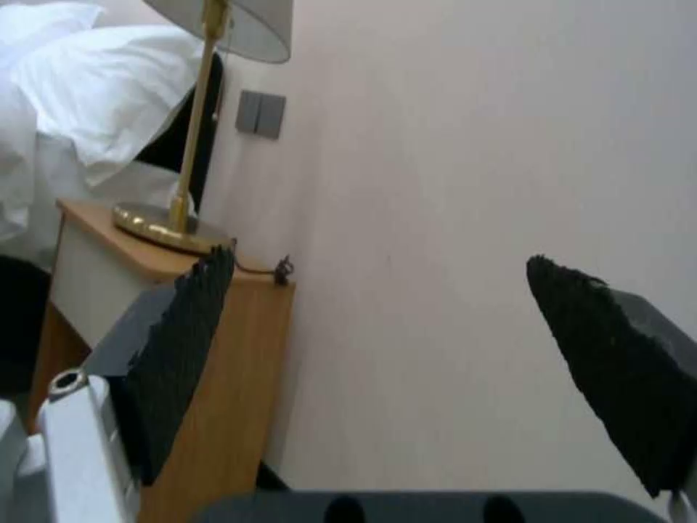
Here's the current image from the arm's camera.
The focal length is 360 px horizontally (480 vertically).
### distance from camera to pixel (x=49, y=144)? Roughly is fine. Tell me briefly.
Looks like 78 centimeters.

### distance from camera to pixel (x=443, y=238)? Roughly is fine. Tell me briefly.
Looks like 72 centimeters.

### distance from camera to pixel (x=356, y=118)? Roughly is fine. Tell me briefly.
Looks like 85 centimeters.

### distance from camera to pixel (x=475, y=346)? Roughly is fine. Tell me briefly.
Looks like 67 centimeters.

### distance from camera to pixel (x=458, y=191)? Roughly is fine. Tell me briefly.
Looks like 71 centimeters.

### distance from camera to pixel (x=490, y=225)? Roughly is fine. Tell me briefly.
Looks like 67 centimeters.

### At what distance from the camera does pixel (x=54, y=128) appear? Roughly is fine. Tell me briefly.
82 centimeters or so.

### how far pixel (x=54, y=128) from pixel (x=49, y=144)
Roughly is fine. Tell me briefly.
Approximately 6 centimeters.

